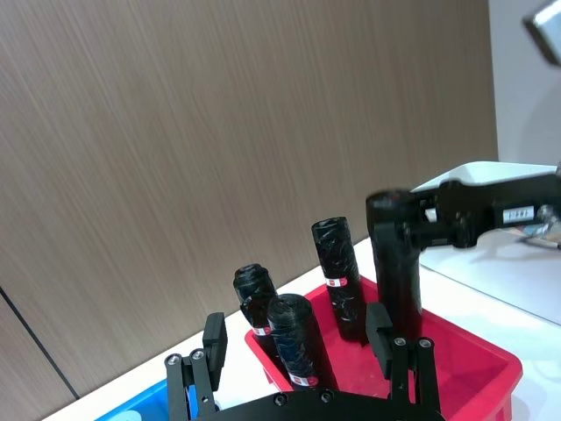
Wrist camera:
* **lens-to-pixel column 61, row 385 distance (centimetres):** 50
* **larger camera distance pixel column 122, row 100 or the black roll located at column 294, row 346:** pixel column 122, row 100
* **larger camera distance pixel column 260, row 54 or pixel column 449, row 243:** pixel column 260, row 54
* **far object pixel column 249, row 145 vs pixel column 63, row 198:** pixel column 249, row 145
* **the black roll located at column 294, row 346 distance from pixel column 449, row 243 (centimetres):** 15
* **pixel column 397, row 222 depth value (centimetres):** 30
